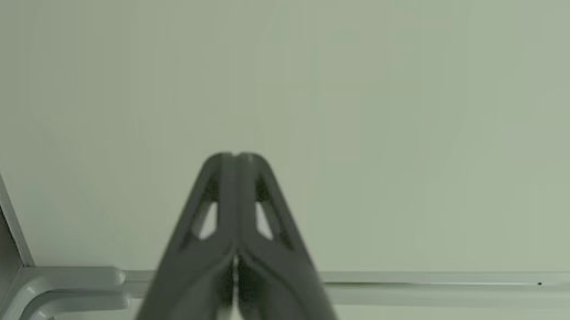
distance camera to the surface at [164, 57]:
678 millimeters.
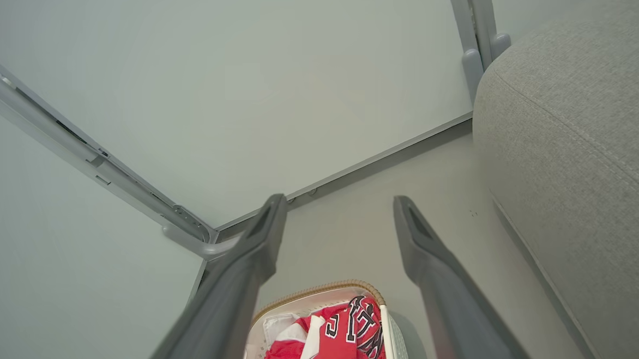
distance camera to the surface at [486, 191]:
594 millimeters.
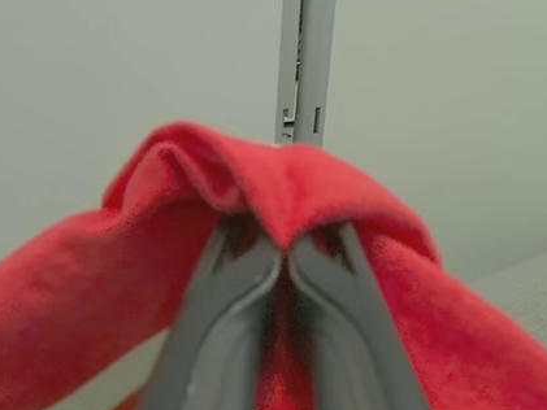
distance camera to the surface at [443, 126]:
996 millimeters.
